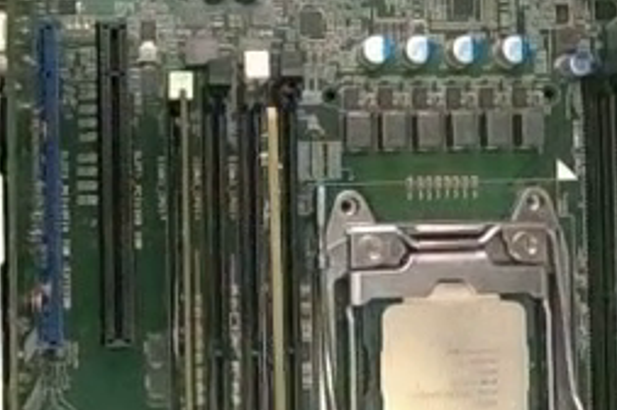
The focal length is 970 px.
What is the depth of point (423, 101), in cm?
28.4
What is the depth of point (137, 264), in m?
0.274
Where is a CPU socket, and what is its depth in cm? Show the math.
Location: (457, 369)
Edge pixels: (323, 363), (574, 360)
Apparent size = sqrt((574 - 323)**2 + (363 - 360)**2) = 251 px
Actual size ~ 7.5 cm
Depth = focal length * actual size / apparent size = 970 * 7.5 / 251 = 29.0 cm
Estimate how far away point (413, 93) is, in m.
0.284
